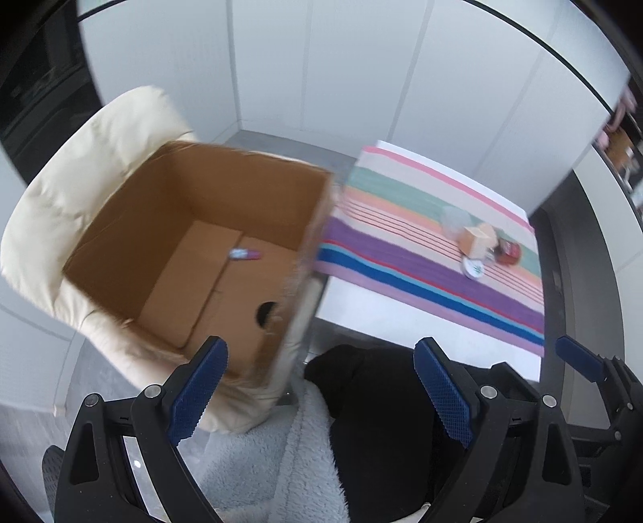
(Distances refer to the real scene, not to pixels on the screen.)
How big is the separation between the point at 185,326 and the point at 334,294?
27.7 cm

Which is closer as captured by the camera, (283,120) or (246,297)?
(246,297)

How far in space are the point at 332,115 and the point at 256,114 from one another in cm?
47.4

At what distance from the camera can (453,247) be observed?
19.11 inches

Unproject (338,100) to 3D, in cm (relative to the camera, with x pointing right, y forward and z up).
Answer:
(9.2, 98.3, 82.4)

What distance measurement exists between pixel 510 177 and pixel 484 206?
671 millimetres

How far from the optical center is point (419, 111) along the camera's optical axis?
34.29 inches

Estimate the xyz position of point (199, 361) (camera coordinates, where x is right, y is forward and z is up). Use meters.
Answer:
(-0.048, 0.086, -0.036)

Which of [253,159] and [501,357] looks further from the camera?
[501,357]

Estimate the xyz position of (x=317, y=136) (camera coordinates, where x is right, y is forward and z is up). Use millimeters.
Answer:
(-10, 1215, 746)

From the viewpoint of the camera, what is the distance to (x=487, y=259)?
1.576 ft

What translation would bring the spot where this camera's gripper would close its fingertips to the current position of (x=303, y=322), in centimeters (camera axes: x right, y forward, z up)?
(-2.9, 31.3, -5.8)

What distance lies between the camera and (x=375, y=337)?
393 millimetres

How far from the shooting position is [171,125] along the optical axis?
396 mm

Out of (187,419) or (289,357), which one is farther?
(289,357)

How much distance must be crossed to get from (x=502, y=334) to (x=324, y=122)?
121.7cm

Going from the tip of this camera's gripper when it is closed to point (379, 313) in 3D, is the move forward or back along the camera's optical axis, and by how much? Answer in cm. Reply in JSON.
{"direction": "forward", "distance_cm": 27.9}

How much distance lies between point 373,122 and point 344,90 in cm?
21.0

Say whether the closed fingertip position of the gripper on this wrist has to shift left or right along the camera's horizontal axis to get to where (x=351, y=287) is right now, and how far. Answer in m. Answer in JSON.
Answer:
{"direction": "right", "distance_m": 0.055}

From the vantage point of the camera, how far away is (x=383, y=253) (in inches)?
18.14

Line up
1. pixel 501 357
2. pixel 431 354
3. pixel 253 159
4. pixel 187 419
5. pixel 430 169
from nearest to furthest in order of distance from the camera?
pixel 187 419 → pixel 431 354 → pixel 253 159 → pixel 501 357 → pixel 430 169

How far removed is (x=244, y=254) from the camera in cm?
45.5

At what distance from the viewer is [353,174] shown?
21.65 inches

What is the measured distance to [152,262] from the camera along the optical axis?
0.401 meters

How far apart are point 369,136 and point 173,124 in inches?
38.49

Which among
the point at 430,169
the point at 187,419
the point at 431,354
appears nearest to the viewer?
the point at 187,419

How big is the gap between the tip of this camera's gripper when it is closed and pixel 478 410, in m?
0.089
